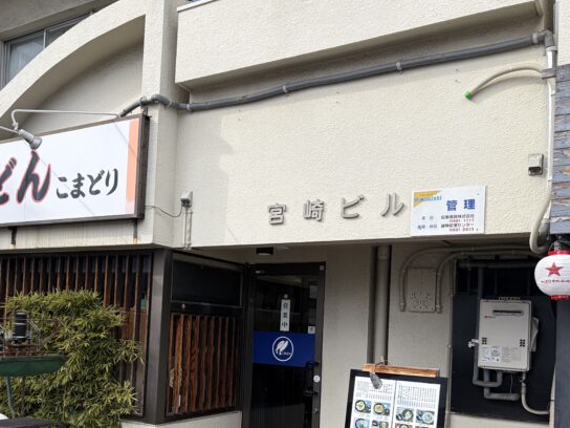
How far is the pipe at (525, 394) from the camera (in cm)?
460.8
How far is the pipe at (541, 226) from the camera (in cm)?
365.5
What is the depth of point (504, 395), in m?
4.70
